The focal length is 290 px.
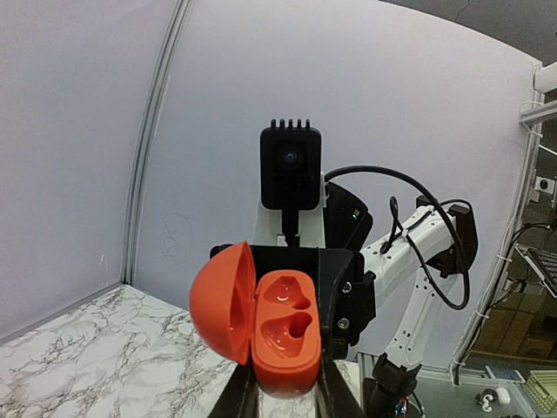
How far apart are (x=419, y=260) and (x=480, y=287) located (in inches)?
18.18

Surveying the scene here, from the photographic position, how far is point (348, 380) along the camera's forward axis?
1.970 ft

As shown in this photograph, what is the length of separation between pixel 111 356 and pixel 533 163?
3.523 feet

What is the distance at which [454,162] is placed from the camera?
2.037ft

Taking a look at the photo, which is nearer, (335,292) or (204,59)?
(335,292)

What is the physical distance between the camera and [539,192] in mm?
556

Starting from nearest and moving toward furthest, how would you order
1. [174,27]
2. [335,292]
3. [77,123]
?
[335,292] → [77,123] → [174,27]

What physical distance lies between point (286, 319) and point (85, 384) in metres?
0.54

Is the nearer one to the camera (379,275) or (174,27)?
(379,275)

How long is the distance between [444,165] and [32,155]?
909 millimetres

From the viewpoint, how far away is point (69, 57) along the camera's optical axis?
44.1cm

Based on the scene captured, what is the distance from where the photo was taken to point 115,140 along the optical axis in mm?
670

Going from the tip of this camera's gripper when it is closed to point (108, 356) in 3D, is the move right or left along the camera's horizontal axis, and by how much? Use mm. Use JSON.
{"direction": "left", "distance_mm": 360}

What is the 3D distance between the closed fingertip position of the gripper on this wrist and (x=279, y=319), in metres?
0.02

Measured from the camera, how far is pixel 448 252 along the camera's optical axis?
0.40 meters

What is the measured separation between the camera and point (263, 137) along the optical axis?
0.555ft

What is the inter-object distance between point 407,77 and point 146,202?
0.79 m

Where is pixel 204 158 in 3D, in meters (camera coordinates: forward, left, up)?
(0.752, 0.212, 0.151)

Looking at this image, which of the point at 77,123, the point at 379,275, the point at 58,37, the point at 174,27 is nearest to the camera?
the point at 379,275

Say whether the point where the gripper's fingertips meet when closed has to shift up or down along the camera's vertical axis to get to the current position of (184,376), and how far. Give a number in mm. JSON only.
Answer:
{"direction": "down", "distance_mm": 268}

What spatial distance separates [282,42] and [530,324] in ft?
10.57

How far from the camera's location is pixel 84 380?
1.291 feet

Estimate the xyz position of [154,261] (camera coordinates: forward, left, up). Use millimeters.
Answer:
(826, 393, -142)

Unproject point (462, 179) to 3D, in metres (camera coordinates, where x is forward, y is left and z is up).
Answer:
(0.621, -0.434, 0.085)

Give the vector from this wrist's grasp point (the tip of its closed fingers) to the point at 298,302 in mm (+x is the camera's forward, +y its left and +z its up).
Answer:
(3, -4, 24)

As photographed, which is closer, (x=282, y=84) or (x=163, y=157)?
(x=282, y=84)

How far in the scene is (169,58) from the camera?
2.405 ft
